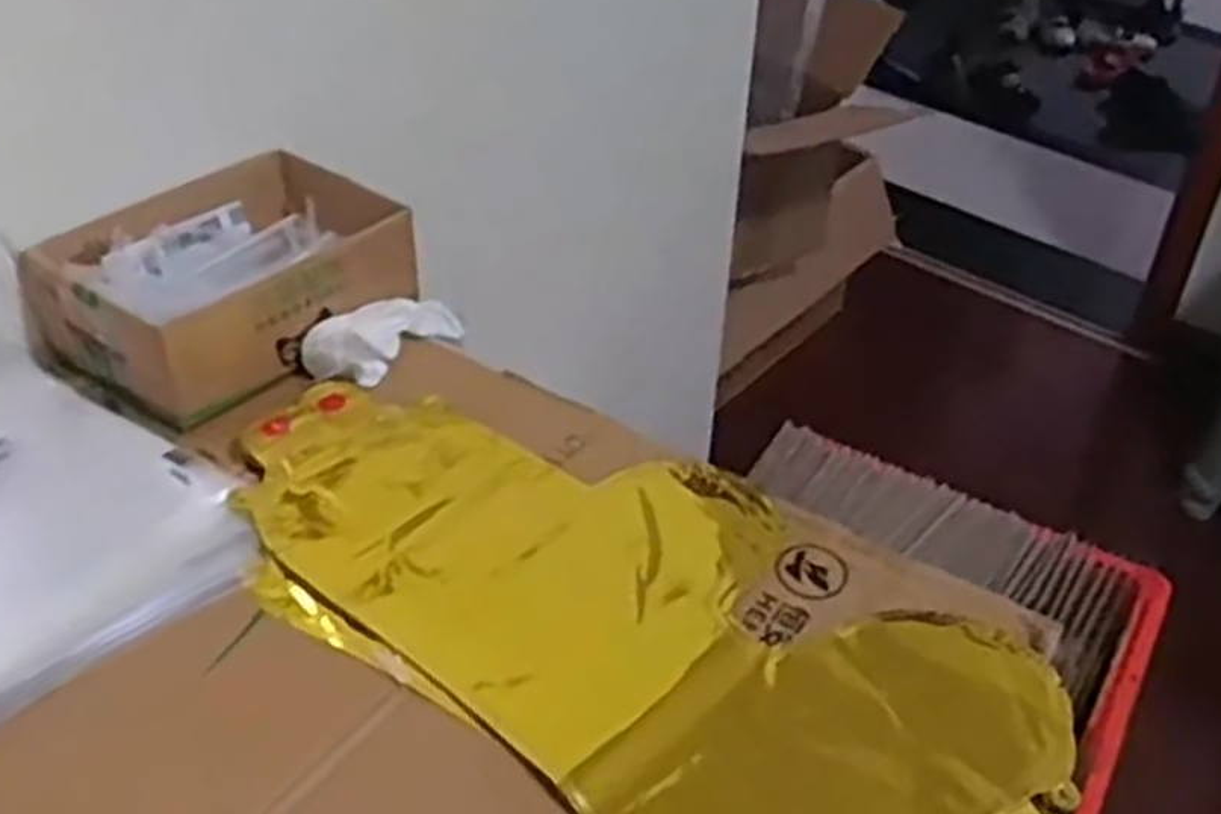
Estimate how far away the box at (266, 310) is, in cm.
72.5
